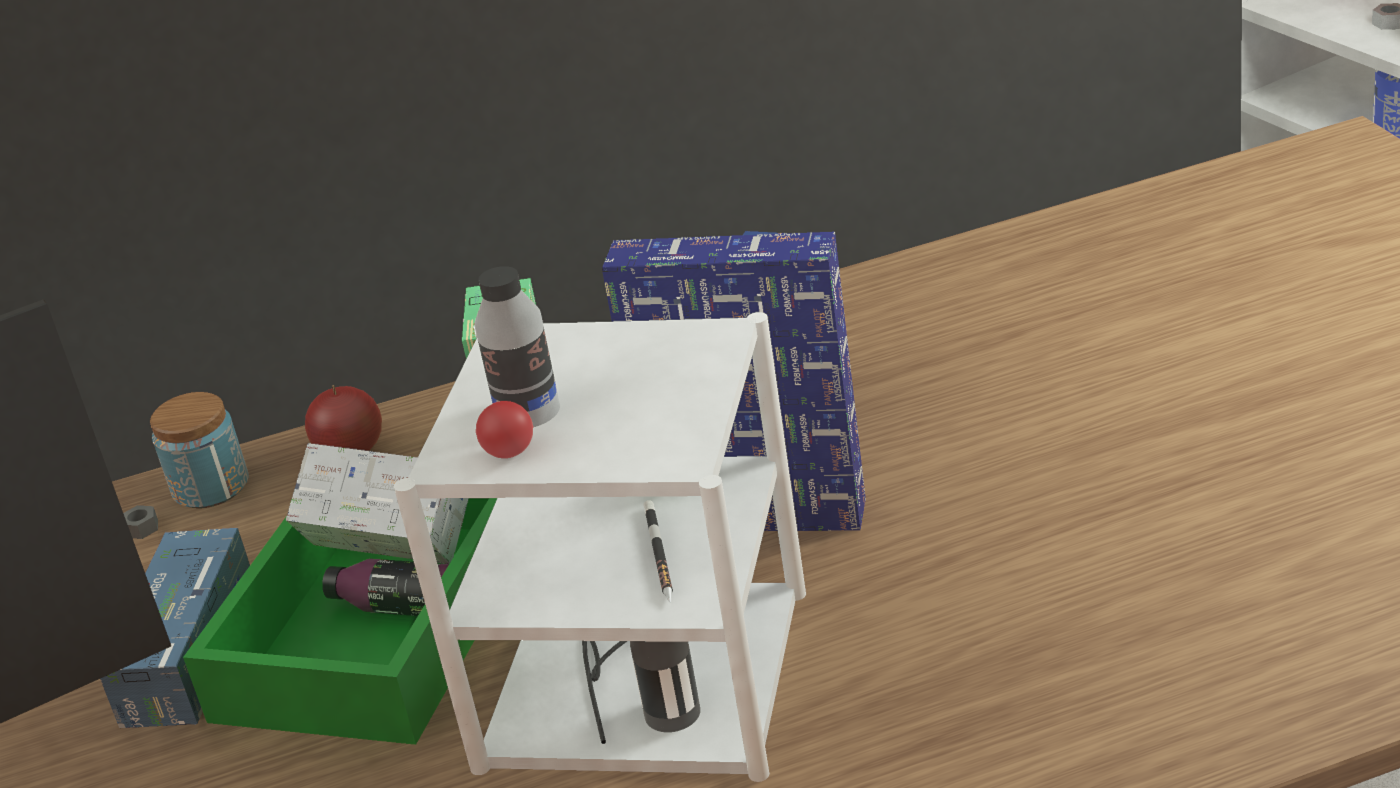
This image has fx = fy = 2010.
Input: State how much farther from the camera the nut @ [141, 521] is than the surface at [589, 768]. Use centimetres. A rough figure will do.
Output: 36
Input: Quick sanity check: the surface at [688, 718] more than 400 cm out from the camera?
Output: No
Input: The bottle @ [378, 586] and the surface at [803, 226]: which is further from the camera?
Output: surface at [803, 226]
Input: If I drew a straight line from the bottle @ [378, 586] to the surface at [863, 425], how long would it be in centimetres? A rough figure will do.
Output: 51
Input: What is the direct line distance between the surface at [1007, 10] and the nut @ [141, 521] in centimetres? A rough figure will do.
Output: 122
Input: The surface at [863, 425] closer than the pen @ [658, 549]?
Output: No
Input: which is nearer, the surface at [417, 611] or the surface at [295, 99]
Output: surface at [417, 611]
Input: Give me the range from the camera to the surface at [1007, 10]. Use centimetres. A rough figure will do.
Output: 249
